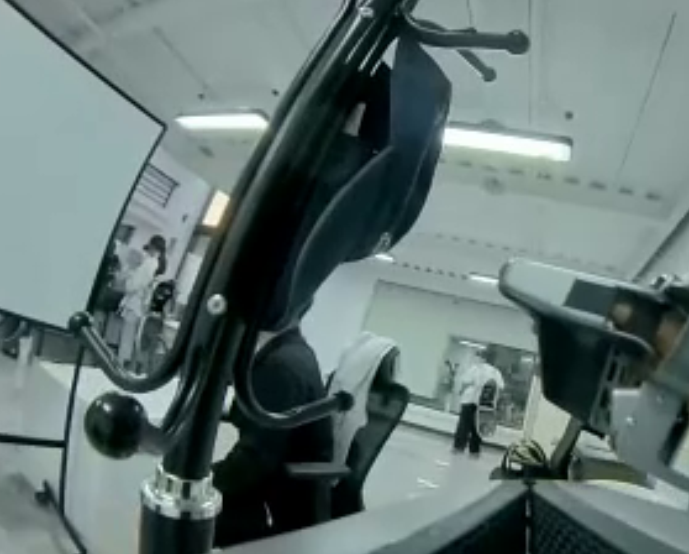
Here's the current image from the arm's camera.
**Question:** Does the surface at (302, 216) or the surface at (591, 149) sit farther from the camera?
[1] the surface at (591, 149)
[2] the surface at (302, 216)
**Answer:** [1] the surface at (591, 149)

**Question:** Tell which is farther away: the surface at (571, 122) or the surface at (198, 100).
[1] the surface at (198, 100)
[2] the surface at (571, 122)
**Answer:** [1] the surface at (198, 100)

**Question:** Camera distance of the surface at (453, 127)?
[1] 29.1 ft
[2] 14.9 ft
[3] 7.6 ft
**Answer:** [3] 7.6 ft

